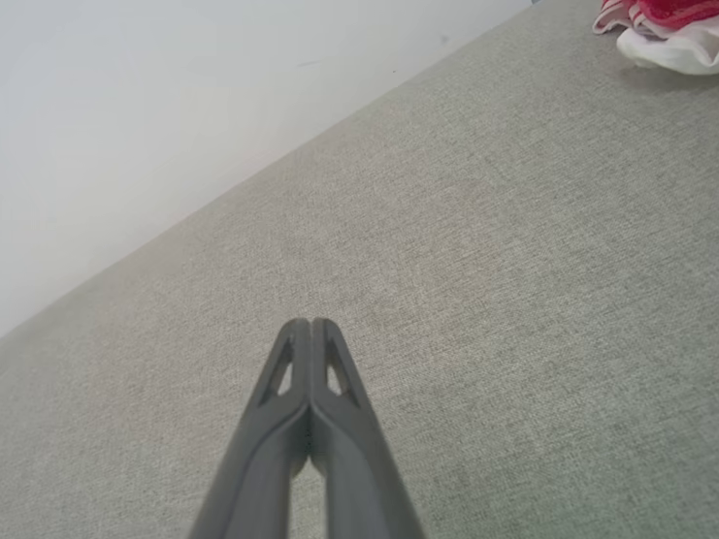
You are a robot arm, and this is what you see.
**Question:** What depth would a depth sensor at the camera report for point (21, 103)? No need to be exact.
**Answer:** 48 centimetres

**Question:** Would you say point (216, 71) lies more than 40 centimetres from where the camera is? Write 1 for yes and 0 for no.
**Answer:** 1

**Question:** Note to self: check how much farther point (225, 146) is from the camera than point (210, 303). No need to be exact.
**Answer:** 27 centimetres

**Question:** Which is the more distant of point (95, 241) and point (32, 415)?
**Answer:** point (95, 241)

